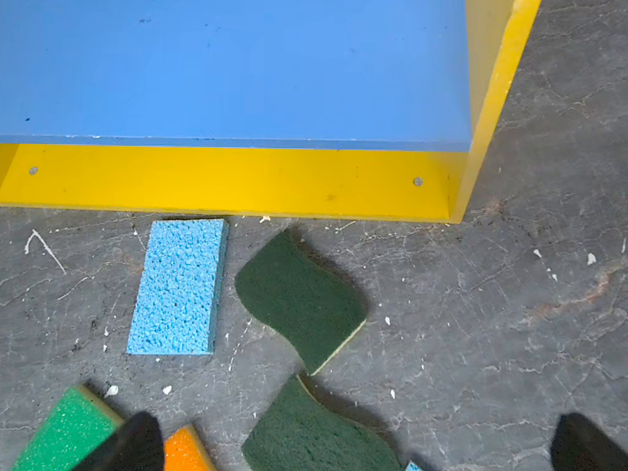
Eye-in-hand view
> If I stand where the camera is, which way do I move my hand to go from the light blue sponge at pixel 185,250 to the green sponge at pixel 315,454, right or left?
Right.
> If the light blue sponge at pixel 185,250 were nudged slightly leftward in the image, would it get farther sideways from the green sponge at pixel 315,454?
Yes.
